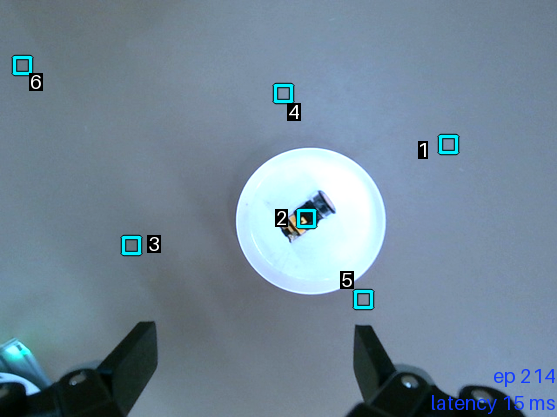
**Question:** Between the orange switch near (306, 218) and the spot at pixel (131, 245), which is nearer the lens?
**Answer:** orange switch near (306, 218)

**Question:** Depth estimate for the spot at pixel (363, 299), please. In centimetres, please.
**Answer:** 44.6

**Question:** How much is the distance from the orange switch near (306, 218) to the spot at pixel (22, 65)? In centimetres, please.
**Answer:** 43.6

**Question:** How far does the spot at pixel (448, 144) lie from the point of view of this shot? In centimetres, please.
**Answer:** 41.0

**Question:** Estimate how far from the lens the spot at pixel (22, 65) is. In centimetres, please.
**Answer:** 45.2

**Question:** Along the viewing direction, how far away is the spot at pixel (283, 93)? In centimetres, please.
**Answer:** 42.2

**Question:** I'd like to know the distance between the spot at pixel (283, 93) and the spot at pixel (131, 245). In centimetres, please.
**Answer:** 29.2

